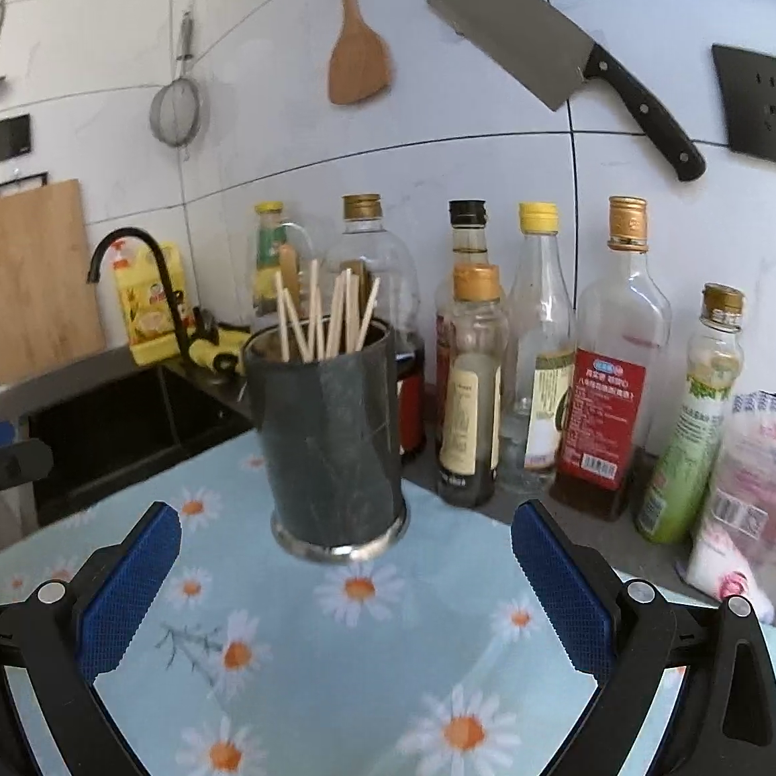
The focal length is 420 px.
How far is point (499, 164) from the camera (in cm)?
31.5
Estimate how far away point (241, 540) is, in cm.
32.8
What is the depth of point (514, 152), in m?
0.30
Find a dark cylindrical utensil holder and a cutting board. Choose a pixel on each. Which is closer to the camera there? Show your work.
Dark cylindrical utensil holder: at (325, 419), depth ≈ 25.3 cm
Cutting board: at (37, 307), depth ≈ 63.5 cm
Depths: 25.3 < 63.5
Closer to the camera: dark cylindrical utensil holder
